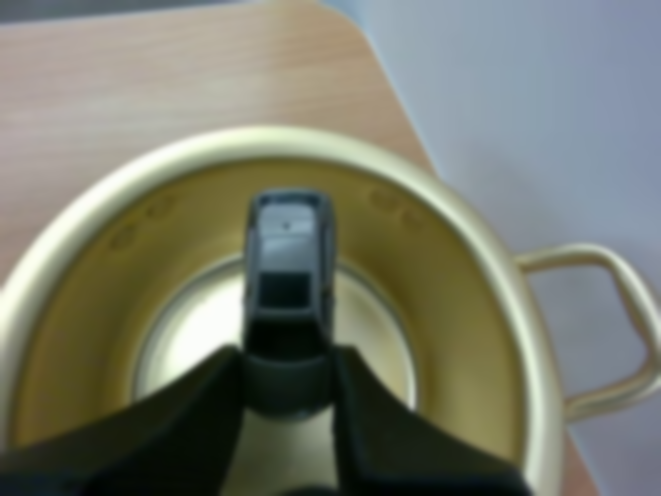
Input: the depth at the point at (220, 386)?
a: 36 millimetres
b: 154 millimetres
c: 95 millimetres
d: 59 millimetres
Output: c
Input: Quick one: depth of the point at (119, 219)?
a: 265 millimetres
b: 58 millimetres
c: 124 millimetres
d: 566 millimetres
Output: c
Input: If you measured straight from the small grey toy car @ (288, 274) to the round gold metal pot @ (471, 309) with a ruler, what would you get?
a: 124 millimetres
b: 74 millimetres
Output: b
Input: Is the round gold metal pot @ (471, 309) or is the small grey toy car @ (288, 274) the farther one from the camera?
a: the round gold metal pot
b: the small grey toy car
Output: a
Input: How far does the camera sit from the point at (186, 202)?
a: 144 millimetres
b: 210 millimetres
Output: a
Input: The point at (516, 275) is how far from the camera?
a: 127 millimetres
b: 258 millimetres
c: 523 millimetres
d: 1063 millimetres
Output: a
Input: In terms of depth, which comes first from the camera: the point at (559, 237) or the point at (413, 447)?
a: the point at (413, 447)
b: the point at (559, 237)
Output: a
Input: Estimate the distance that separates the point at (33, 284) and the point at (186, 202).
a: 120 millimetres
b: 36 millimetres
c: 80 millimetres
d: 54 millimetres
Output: d
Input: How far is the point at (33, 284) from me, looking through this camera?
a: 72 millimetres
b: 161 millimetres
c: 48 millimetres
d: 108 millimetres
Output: d
